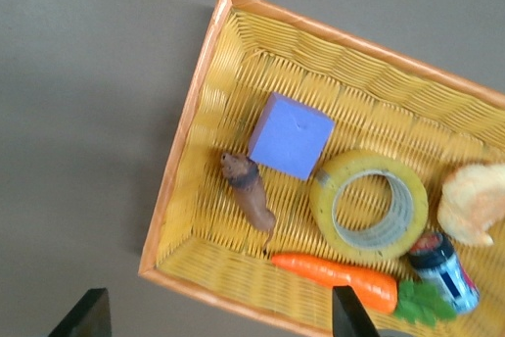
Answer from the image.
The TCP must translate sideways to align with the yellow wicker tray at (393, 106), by 171 mm right.
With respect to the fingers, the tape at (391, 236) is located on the right.
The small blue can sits 312 mm from the gripper's fingertips.
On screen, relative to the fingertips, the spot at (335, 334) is lower.
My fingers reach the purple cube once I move 53 mm right, 58 mm up and 191 mm forward.
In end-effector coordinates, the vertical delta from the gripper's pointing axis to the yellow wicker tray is 83 mm up.
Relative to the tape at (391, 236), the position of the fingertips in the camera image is lower.
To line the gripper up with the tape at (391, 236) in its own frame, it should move 163 mm right and 51 mm down.
